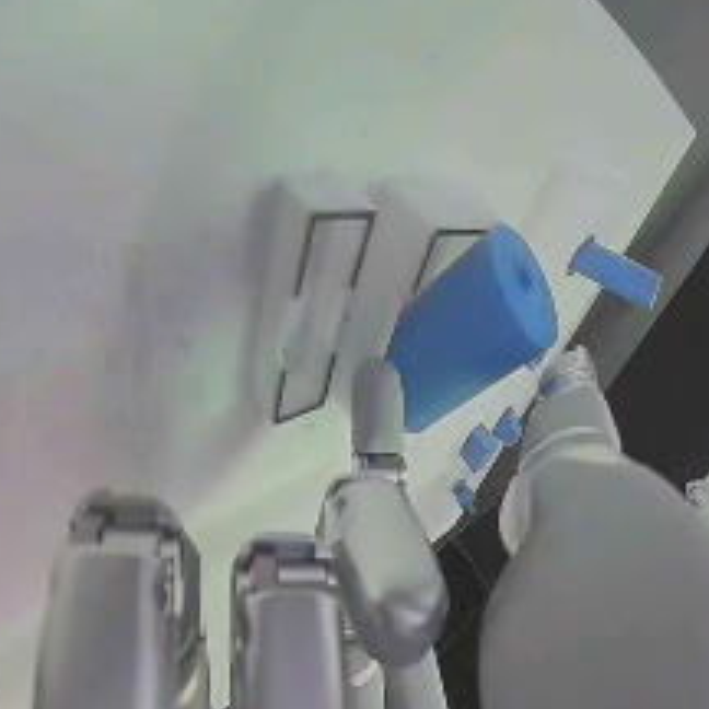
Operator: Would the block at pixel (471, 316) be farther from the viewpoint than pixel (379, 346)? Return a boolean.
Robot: false
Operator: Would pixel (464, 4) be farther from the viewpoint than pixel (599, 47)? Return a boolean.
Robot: false
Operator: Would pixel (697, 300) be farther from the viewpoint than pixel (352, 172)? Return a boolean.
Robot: true
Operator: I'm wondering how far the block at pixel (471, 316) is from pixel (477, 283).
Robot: 0.007 m
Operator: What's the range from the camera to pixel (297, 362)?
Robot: 0.125 m
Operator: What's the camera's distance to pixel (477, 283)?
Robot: 0.113 m
